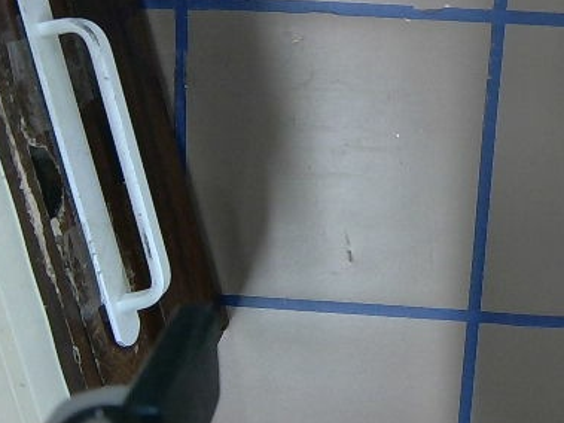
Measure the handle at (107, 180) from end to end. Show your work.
Real span ≈ 16.4 cm
Edge pixels: (61, 17), (144, 307)
Span in the image = √((144 - 61)² + (307 - 17)²) = 302 px
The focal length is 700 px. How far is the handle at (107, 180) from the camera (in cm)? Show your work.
Depth = focal length · real span / span in the image = 700 · 16.4 / 302 = 38.0 cm
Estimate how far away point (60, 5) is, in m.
0.39
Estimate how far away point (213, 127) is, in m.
0.53
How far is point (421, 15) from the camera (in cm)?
51.1
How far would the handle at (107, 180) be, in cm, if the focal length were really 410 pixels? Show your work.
Depth = focal length · real span / span in the image = 410 · 16.4 / 302 = 22.3 cm
